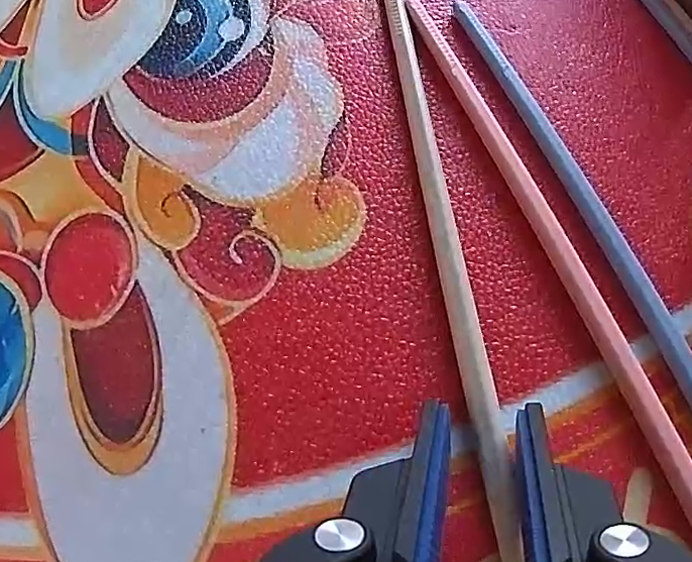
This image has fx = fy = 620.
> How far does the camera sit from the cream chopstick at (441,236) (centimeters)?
Approximately 14.3 cm
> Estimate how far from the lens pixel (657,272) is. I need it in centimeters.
Approximately 14.5 cm
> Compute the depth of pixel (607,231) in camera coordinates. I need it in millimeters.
Approximately 143 mm
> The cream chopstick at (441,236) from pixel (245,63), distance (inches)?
Approximately 2.8 in
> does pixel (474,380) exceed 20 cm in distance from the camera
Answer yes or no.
No
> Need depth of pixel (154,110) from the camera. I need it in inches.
Approximately 6.1 in
